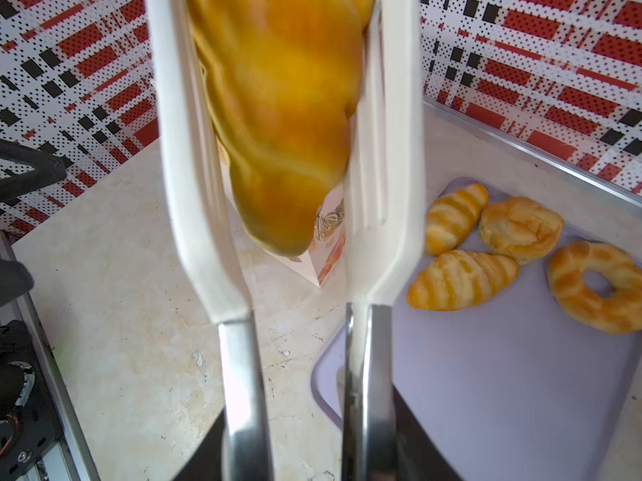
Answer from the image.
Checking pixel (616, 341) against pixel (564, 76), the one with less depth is pixel (616, 341).
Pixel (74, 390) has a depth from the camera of 35.8 centimetres.
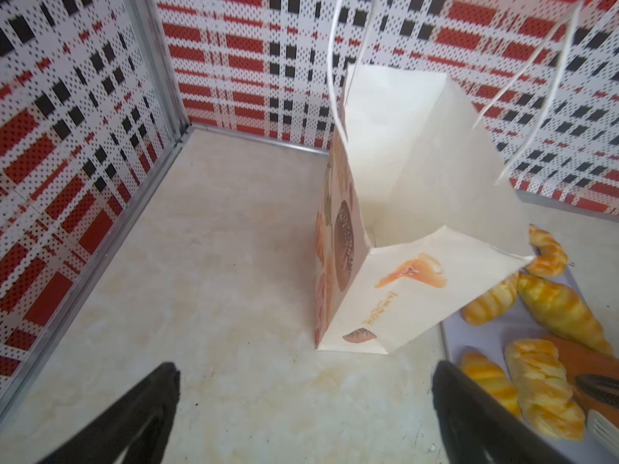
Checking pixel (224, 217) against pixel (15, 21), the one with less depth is pixel (15, 21).
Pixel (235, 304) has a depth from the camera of 39.1 centimetres.
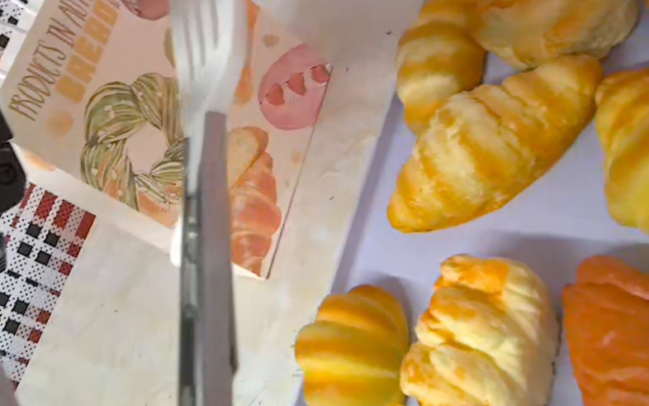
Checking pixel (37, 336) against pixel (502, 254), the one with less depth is pixel (502, 254).
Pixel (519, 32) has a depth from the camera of 37.4 centimetres.
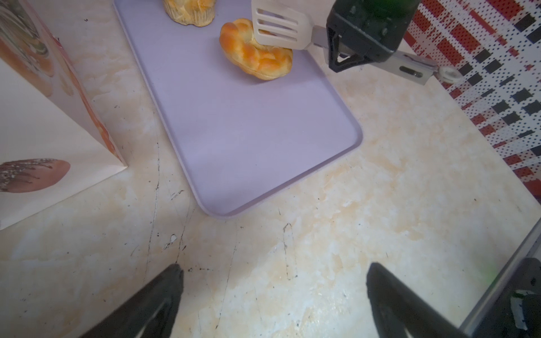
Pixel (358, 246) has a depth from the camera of 24.8 centimetres.
